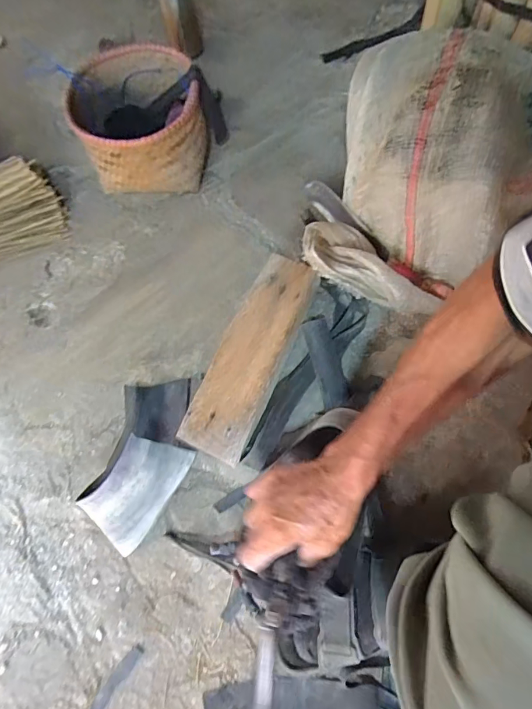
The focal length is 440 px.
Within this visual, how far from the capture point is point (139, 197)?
2.636 ft

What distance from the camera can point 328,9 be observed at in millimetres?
983

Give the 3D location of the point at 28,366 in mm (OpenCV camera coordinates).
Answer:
(-354, 21, 684)

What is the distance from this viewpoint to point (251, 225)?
0.77 meters

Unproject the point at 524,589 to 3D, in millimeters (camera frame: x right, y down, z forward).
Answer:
(71, 64, 111)

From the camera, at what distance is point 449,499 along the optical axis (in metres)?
0.56

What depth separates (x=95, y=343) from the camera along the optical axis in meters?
0.70

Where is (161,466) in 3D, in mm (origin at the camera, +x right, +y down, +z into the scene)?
(-130, 142, 550)

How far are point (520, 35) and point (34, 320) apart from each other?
0.86 metres

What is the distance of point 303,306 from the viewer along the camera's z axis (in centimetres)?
63.8

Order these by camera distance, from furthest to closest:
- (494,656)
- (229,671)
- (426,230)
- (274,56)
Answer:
(274,56) → (426,230) → (229,671) → (494,656)

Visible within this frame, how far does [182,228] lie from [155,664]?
65.4 centimetres

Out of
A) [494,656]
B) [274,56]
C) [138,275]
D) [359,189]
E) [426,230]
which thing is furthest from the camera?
[274,56]

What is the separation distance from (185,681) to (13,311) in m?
0.60

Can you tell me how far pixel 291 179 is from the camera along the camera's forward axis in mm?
811

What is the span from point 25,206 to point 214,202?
31.3 centimetres

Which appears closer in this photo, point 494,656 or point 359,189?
point 494,656

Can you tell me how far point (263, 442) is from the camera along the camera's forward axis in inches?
22.66

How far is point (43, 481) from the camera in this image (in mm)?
626

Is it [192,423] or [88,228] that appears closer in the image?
[192,423]

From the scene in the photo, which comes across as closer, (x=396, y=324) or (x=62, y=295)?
(x=396, y=324)

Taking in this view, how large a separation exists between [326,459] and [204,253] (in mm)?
468

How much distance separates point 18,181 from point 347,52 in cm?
68.6
